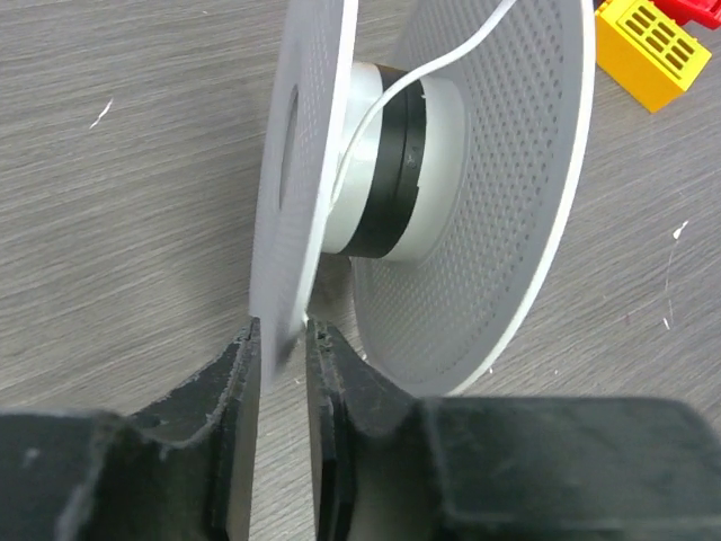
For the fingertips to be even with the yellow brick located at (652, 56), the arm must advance 12.5 inches.
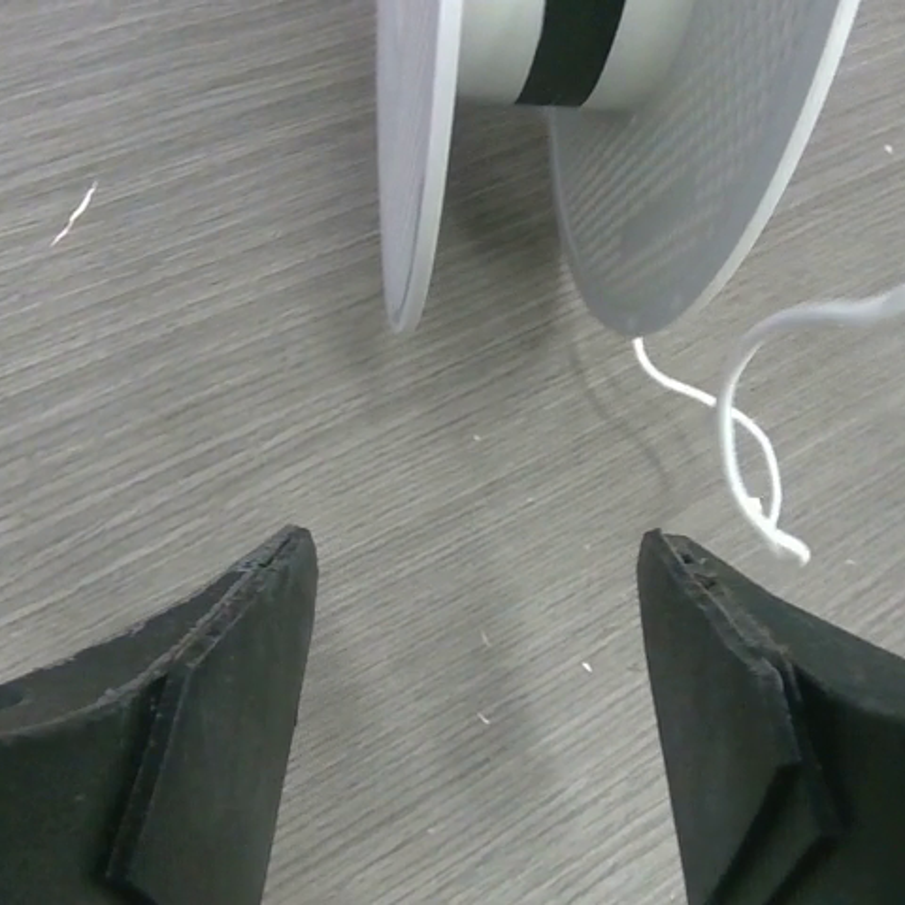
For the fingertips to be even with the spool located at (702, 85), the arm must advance 3.9 inches.
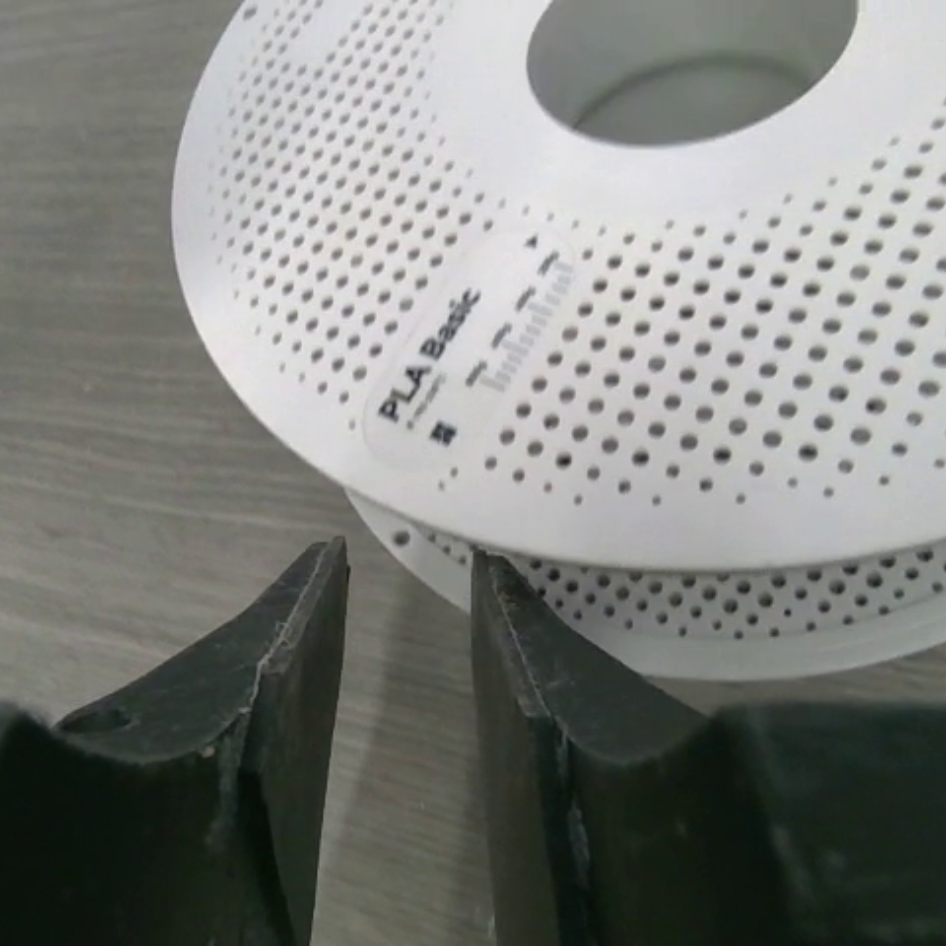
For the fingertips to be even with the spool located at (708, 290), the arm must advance 0.6 inches.
